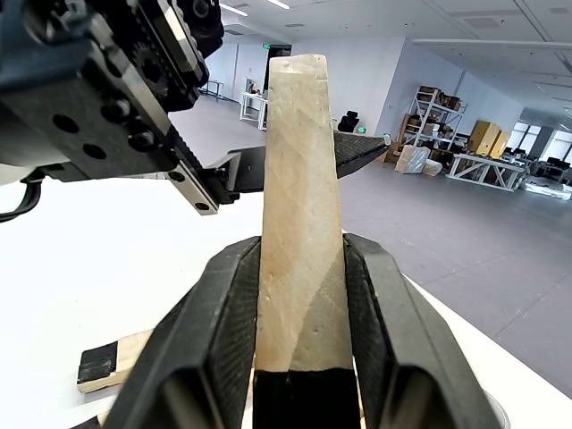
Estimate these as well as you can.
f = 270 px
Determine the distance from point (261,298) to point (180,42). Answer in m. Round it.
About 0.11 meters.
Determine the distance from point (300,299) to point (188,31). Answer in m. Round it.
About 0.13 meters.
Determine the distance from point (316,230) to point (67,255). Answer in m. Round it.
About 0.42 meters.
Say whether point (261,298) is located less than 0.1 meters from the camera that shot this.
Yes.
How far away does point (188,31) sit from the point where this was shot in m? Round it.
About 0.12 meters.
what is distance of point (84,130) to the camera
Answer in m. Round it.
About 0.09 meters.
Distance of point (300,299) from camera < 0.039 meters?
No.
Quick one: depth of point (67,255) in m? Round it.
About 0.36 meters.
